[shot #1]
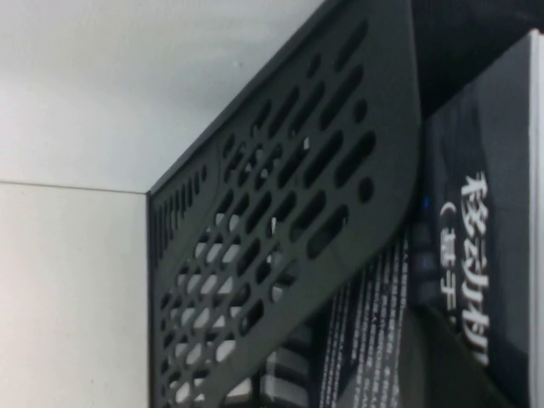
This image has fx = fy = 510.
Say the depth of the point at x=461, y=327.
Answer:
I'd say 4.6 inches.
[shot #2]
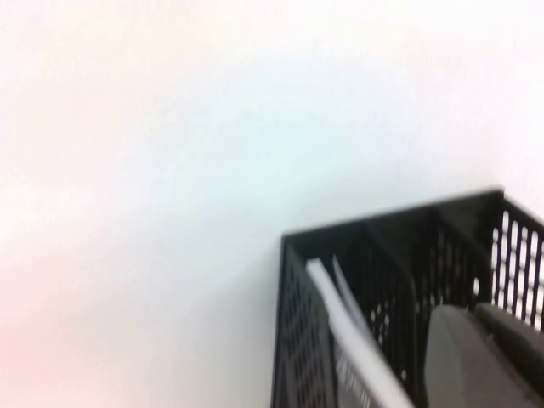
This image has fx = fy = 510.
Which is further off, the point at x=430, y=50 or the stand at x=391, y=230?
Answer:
Looks like the stand at x=391, y=230.
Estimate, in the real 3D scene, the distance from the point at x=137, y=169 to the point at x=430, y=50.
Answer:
I'd say 10.8 inches.
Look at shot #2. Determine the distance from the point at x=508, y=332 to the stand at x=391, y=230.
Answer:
Around 17.5 inches.
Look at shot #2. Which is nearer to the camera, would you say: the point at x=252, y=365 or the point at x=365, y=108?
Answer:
The point at x=365, y=108 is nearer the lens.
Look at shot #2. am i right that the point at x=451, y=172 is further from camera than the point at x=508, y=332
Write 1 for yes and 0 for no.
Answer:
1
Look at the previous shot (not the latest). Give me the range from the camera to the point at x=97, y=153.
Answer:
I'd say 15.7 inches.
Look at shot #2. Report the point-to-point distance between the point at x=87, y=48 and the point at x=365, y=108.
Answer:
I'd say 9.3 inches.
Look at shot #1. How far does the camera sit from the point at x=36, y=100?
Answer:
Depth: 12.8 inches.
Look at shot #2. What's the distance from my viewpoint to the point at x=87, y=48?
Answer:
Close to 14.6 inches.
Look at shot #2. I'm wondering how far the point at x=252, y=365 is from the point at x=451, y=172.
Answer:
The distance is about 12.1 inches.
